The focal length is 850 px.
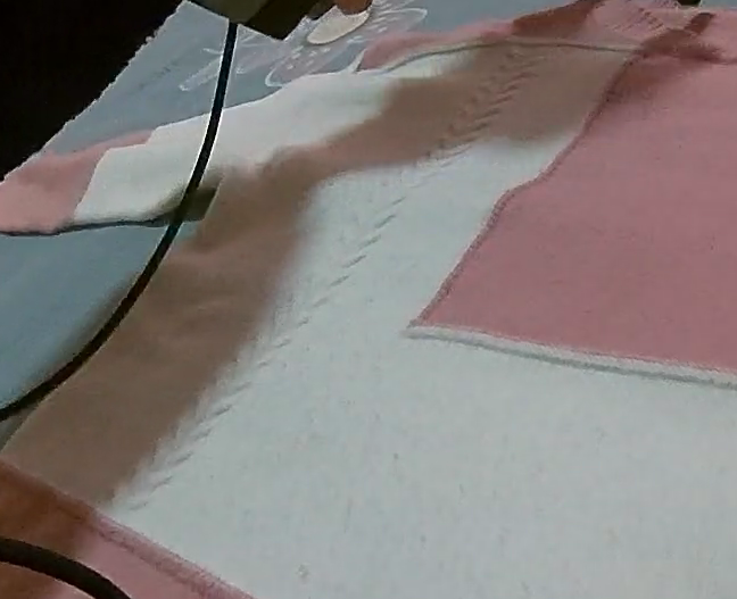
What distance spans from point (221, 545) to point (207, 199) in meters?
0.236

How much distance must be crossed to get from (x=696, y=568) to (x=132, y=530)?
0.164 m

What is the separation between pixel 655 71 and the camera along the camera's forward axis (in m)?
0.346

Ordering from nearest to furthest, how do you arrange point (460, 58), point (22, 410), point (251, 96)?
point (22, 410) < point (460, 58) < point (251, 96)

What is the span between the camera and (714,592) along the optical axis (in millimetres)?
146

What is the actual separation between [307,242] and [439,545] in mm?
173

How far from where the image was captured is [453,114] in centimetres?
38.1

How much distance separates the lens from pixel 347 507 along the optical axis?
0.210 meters

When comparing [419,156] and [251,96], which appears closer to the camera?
[419,156]

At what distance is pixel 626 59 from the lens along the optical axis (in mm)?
364

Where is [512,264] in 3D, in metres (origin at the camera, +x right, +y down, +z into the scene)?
(0.045, -0.012, 0.266)

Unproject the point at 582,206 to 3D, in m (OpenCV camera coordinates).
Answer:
(0.071, -0.033, 0.279)

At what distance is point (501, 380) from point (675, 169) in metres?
0.109

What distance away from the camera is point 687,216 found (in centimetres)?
25.0

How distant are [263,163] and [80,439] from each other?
166 mm

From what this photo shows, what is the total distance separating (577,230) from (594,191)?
0.95 inches

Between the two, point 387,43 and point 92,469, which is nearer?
point 92,469

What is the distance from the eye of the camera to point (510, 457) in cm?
20.0

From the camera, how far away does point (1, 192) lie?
0.678 meters

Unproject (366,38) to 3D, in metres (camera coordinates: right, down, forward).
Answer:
(-0.005, -0.185, 0.580)

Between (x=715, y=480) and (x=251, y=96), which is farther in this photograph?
(x=251, y=96)

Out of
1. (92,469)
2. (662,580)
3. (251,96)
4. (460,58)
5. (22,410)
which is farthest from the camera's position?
(251,96)

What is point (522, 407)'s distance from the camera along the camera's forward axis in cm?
21.2
